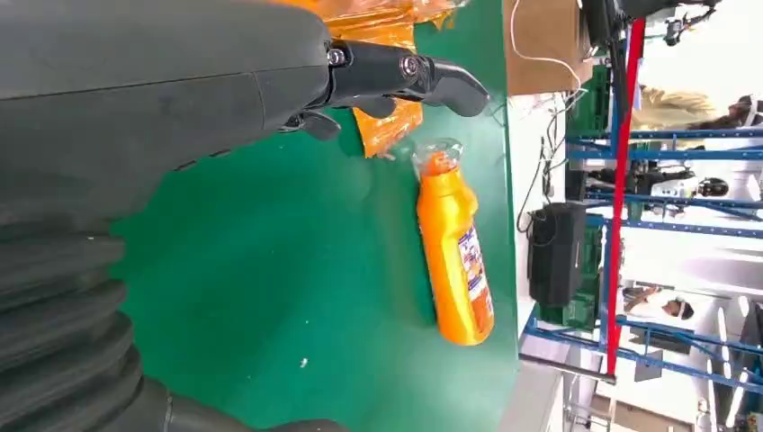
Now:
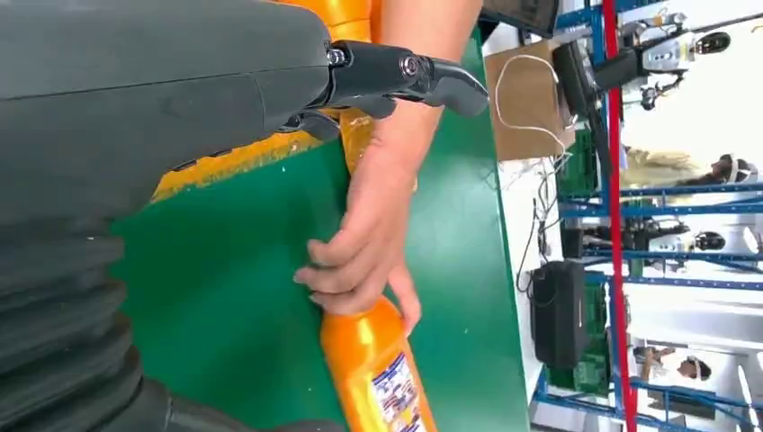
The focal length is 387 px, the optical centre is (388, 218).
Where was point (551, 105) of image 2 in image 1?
[571, 34]
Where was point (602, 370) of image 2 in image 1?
[590, 308]
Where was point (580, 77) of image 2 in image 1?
[607, 2]
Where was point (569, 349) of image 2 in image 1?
[563, 288]
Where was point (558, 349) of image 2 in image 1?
[552, 288]
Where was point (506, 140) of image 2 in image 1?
[518, 72]
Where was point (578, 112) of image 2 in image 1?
[599, 43]
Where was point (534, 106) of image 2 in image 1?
[551, 35]
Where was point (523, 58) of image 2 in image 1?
out of view
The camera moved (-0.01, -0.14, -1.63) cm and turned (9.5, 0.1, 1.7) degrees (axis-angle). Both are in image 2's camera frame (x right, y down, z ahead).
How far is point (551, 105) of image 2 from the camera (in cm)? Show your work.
Match in image 1: (571, 34)
Lens distortion: small
With the camera's turn undone = (571, 34) rotated by (-9.5, -0.1, -1.7) degrees = (555, 103)
Disparity in x = 555 - 551 = 4 px, too small to triangulate
Depth by eye ≈ 71.4 cm
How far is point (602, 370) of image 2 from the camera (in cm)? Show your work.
Match in image 1: (590, 308)
Lens distortion: small
With the camera's turn undone = (590, 308) rotated by (-9.5, -0.1, -1.7) degrees = (604, 372)
Disparity in x = 604 - 602 = 2 px, too small to triangulate
Depth by eye ≈ 265.0 cm
